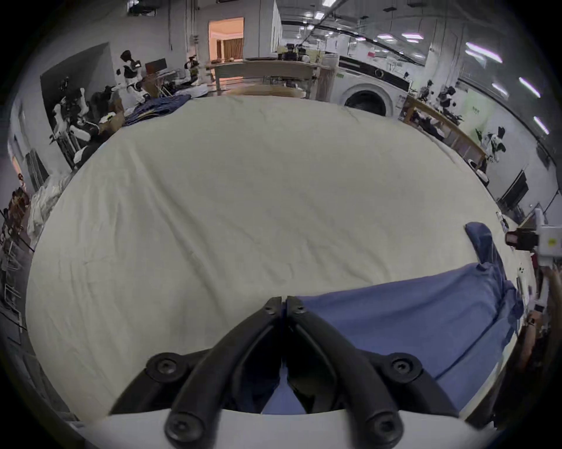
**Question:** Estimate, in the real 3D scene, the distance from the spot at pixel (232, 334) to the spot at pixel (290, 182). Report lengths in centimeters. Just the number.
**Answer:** 21.2

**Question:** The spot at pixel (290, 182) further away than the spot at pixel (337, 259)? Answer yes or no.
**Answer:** yes

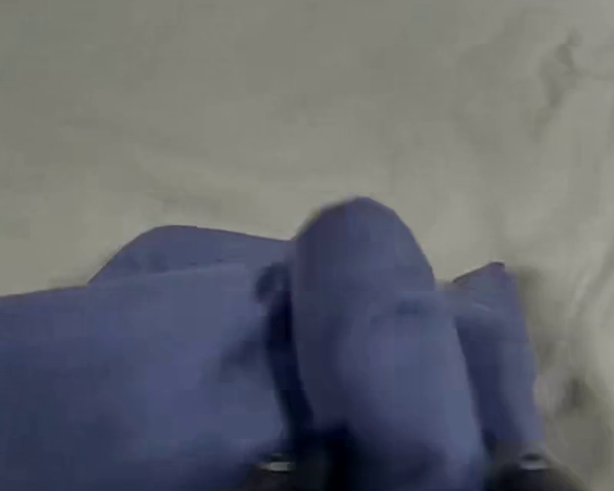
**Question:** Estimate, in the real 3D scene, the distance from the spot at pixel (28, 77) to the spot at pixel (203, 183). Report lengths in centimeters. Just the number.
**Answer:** 11.3

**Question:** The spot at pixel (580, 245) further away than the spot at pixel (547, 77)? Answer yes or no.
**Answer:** no

